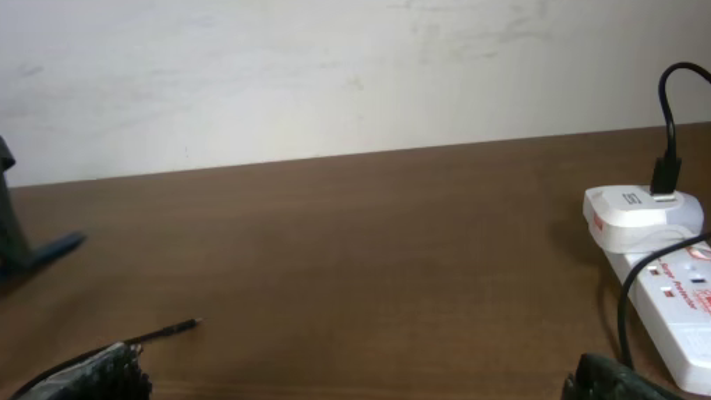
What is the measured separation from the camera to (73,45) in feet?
1.974

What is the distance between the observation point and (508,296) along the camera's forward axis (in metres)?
0.345

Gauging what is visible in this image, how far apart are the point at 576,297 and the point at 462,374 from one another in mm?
112

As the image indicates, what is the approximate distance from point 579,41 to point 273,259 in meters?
0.428

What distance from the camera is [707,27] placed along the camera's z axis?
0.501m

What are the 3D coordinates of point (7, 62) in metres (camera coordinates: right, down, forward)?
(-0.479, -0.190, 0.624)

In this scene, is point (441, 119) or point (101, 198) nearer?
point (441, 119)

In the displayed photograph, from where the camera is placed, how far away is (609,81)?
54.3 centimetres

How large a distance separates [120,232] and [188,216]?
0.081 metres

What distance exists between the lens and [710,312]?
270 millimetres

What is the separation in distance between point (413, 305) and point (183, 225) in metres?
0.309

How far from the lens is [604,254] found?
36.7 centimetres

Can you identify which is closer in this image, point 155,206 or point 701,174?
point 701,174

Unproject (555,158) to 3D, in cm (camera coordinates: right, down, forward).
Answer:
(23.4, -4.9, 52.7)

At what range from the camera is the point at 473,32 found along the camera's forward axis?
0.538m

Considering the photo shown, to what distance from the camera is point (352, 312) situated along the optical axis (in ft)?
1.164

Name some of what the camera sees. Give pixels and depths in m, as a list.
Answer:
- white adapter (643, 211): 0.313 m
- socket (699, 304): 0.277 m

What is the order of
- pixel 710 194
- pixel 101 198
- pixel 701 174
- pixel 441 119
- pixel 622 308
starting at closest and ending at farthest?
pixel 622 308 < pixel 710 194 < pixel 701 174 < pixel 441 119 < pixel 101 198
